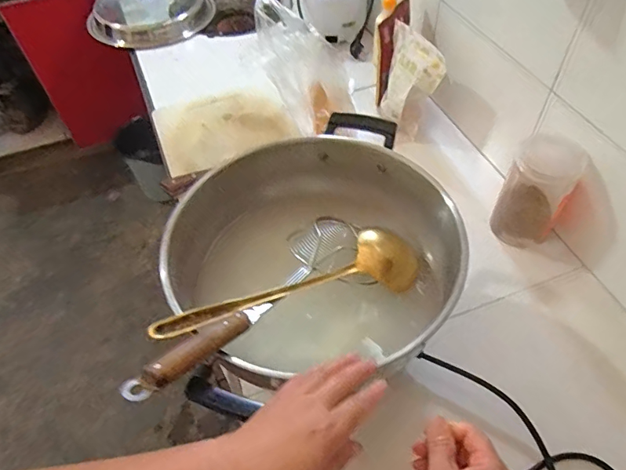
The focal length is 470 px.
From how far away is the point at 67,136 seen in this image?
2129 mm

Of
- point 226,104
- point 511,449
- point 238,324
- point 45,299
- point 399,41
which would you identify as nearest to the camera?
point 238,324

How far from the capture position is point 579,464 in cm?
57.6

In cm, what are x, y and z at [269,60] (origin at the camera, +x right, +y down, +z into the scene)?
(-8.6, -34.5, 94.6)

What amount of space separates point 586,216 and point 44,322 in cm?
166.1

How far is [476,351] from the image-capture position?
80.8 centimetres

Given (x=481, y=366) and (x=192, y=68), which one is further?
(x=192, y=68)

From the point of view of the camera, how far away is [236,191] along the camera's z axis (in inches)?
25.41

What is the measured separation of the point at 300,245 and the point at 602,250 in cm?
49.0

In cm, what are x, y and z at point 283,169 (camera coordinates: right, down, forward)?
(-4.1, -9.2, 66.8)

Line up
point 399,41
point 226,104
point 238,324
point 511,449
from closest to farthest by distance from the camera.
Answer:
1. point 238,324
2. point 511,449
3. point 399,41
4. point 226,104

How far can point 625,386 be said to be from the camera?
72.5 cm

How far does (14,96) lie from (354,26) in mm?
1741

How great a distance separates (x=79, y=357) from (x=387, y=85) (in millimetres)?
1259

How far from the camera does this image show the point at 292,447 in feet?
1.132

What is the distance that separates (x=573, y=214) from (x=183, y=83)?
37.79 inches

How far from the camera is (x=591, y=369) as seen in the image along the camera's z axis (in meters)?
0.752

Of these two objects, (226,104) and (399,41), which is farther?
(226,104)

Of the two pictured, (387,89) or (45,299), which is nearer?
(387,89)

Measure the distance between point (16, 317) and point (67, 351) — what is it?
0.961 feet

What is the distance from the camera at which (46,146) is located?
211.6cm

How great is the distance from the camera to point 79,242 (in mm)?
1875

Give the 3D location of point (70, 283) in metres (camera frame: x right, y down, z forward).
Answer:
(-0.912, 0.184, 1.768)
